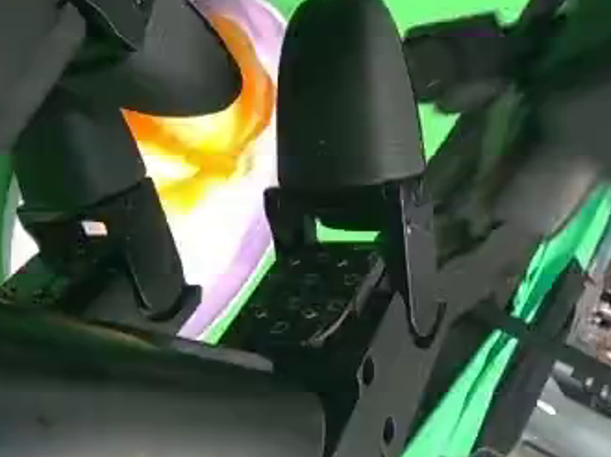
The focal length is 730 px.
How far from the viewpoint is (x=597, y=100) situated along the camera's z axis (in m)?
0.177

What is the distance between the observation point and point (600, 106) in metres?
0.177

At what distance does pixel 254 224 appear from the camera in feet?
1.299

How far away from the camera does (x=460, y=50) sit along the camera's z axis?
224mm
